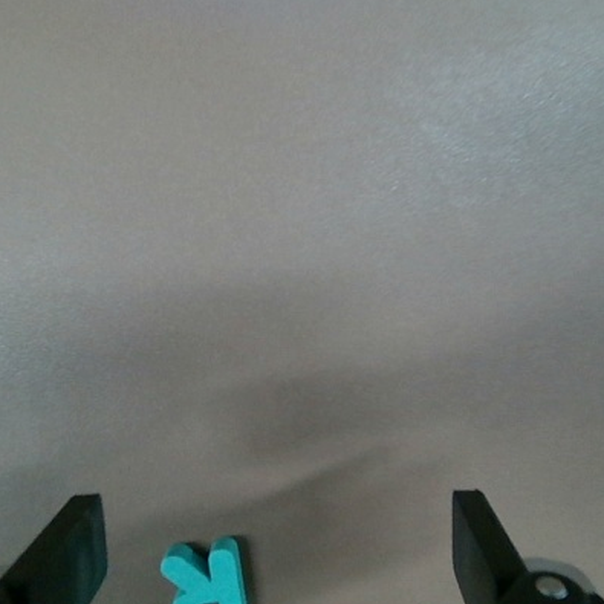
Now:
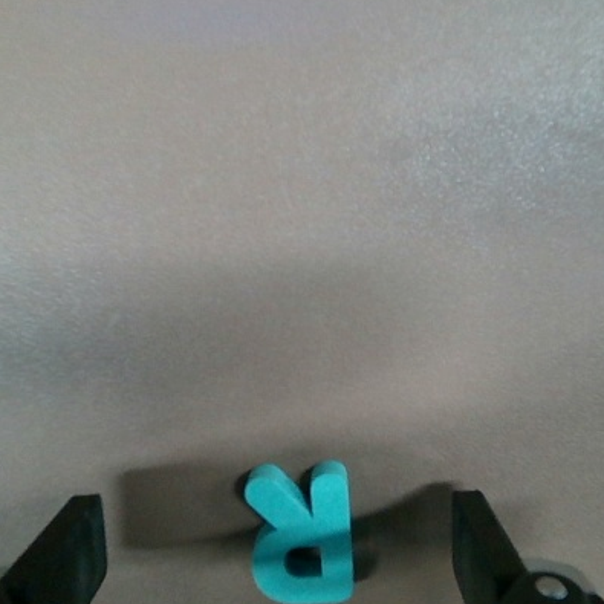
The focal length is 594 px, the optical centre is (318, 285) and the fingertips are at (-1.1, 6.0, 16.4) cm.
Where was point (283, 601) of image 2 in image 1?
out of view
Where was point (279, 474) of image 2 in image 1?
[186, 551]
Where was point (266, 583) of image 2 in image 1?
out of view
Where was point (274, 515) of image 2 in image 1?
[183, 583]
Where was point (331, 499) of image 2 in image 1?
[223, 567]
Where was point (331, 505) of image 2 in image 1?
[224, 572]
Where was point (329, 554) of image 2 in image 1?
out of view
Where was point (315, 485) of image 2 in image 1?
[212, 558]
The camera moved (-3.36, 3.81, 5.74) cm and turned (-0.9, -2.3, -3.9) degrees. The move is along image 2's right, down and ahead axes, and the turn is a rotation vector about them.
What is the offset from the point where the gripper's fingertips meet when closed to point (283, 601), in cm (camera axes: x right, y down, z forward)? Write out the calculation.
In image 1: out of view, so can't triangulate
Depth by eye ≈ 14.8 cm
Right of the camera = (x - centre x) × depth / focal length = (283 - 318) × 14.8 / 594 = -0.9 cm
Down from the camera = (y - centre y) × depth / focal length = (601 - 285) × 14.8 / 594 = 7.9 cm
Offset = (right, down, depth) - fingertips = (-0.9, 7.9, 14.8) - (-1.1, 6.0, 16.4) = (0.2, 1.9, -1.6) cm
If I closed now, would that point be between the fingertips? maybe
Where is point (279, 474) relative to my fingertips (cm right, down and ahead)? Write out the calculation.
In image 1: (186, 551)
Lens distortion: small
Without the rotation = (186, 551) rotated by (0.9, 2.3, 3.9) degrees = (194, 529)
Parallax in x = 194 - 279 = -85 px
Pixels from centre = 194 - 318 = -124 px
Depth = (focal length × move right - pixels from centre × move ahead) / parallax = (594 × (-3.36) - (-124) × 5.74) / (-85) = (-1995.84 - (-711.76)) / (-85) = -1284.08 / (-85) = 15.1 cm
Right of the camera = (x - centre x) × depth / focal length = (279 - 318) × 15.1 / 594 = -1.0 cm
Down from the camera = (y - centre y) × depth / focal length = (474 - 285) × 15.1 / 594 = 4.8 cm
Offset = (right, down, depth) - fingertips = (-1.0, 4.8, 15.1) - (-1.1, 6.0, 16.4) = (0.1, -1.2, -1.3) cm
If I closed now, would that point be between the fingertips? maybe
